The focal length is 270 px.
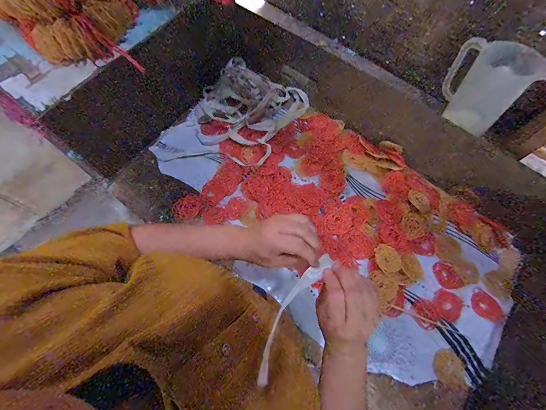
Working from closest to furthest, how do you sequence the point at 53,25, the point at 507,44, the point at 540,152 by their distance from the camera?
the point at 53,25, the point at 507,44, the point at 540,152

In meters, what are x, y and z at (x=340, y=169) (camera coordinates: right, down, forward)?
(0.179, -0.094, 0.711)

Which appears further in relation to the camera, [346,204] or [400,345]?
[346,204]

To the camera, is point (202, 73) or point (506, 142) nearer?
point (506, 142)

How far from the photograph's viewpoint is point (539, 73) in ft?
1.688

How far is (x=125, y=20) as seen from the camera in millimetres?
527

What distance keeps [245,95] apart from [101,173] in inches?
16.82

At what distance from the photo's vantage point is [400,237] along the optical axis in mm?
634

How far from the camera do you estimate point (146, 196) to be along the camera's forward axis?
2.238 feet

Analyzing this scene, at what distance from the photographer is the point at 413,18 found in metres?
0.617

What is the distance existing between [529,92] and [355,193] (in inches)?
15.23

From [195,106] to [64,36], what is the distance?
1.065ft

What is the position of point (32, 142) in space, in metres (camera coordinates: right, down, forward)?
(-0.983, -0.256, 1.103)

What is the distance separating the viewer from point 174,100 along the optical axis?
0.720 meters

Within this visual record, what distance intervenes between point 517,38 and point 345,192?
0.438m

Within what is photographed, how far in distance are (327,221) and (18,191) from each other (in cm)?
133.0

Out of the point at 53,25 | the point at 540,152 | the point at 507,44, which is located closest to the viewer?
the point at 53,25

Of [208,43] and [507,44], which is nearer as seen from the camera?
[507,44]

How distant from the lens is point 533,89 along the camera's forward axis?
0.526m

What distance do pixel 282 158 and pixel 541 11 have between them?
0.552 m

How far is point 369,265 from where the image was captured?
613mm

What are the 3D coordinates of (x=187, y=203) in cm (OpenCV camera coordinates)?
(-21.6, -0.4, 67.6)

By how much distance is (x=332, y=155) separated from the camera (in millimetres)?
722
